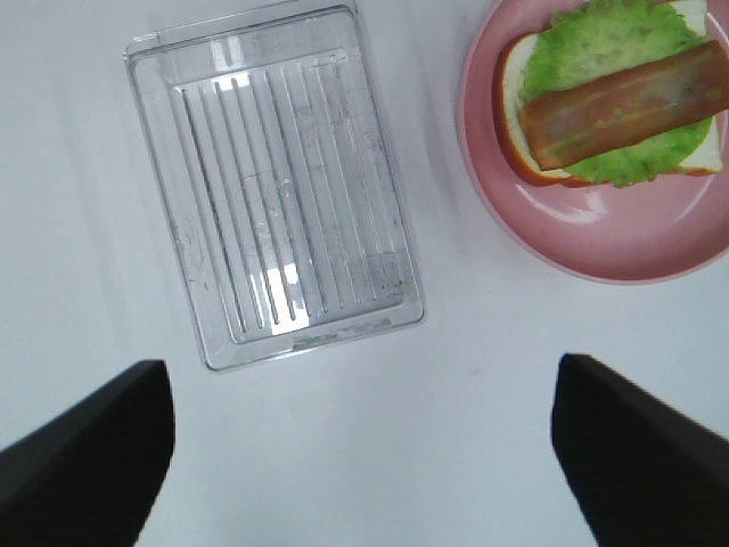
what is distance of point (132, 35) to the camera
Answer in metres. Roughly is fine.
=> Depth: 0.36 m.
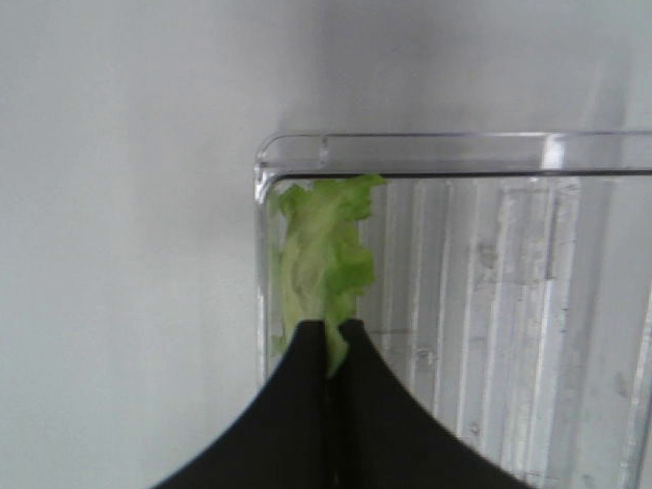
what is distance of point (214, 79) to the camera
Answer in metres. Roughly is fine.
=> Depth: 0.19 m.
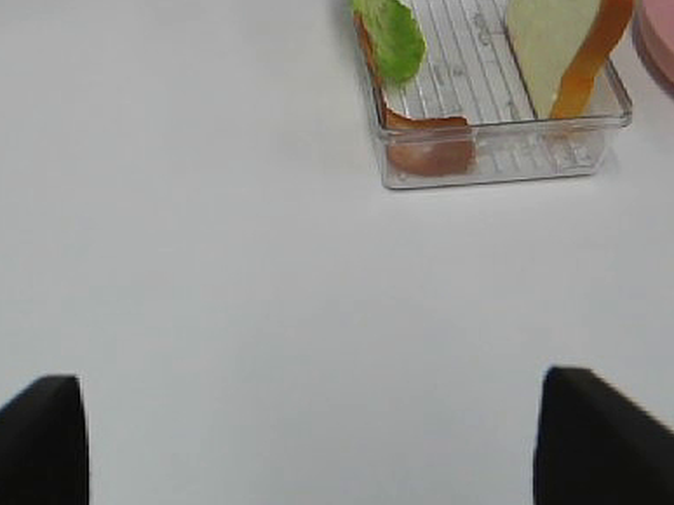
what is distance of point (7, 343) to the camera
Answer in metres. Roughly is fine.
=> Depth: 0.41 m.
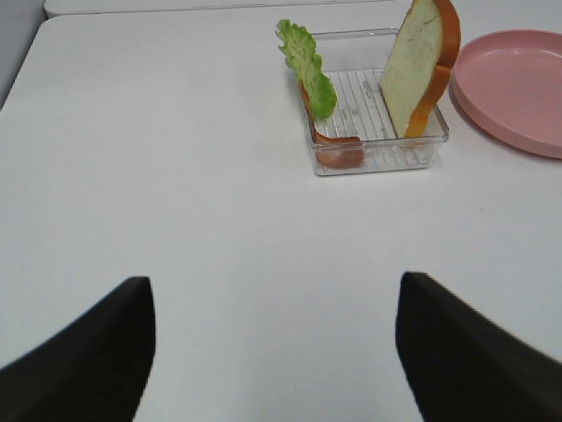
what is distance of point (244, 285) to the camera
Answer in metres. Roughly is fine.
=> Depth: 0.40 m.
